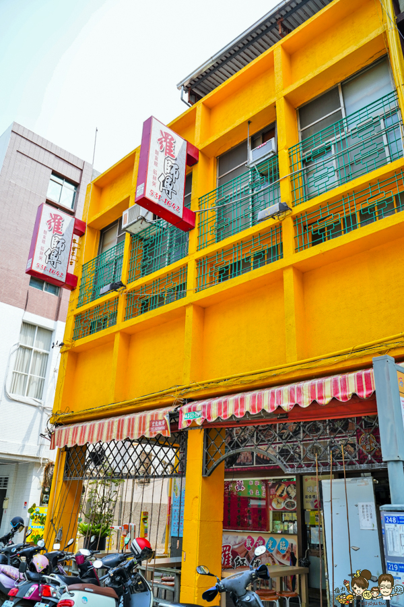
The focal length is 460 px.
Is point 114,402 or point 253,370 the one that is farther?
point 114,402

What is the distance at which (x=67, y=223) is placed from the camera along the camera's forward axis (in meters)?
13.6

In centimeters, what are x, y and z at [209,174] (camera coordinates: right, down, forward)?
(19, -322, 1154)

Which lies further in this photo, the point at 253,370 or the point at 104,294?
the point at 104,294

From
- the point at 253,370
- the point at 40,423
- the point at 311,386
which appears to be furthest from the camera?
the point at 40,423

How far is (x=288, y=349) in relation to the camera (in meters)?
7.77

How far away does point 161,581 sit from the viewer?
9.09 meters

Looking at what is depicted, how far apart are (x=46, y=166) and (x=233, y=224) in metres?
15.4

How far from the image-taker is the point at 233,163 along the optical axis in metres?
11.3

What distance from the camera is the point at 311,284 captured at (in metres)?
8.24

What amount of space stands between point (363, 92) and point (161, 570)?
33.1 ft

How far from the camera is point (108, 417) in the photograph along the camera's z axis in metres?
11.3

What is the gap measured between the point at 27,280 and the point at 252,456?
1319cm

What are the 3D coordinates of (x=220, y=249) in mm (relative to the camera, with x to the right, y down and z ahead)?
(393, -1149, 9789)

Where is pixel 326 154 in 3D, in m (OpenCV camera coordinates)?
(2.43, -2.91, 9.00)

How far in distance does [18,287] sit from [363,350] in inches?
661

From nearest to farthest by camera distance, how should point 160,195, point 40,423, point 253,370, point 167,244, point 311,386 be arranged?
point 311,386 < point 253,370 < point 160,195 < point 167,244 < point 40,423

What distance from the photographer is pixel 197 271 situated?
10.2m

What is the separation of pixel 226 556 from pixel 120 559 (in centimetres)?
586

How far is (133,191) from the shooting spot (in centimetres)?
1278

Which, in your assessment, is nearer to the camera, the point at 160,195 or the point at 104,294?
the point at 160,195

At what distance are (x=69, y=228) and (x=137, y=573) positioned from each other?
9.57 metres

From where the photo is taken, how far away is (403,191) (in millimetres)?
7121
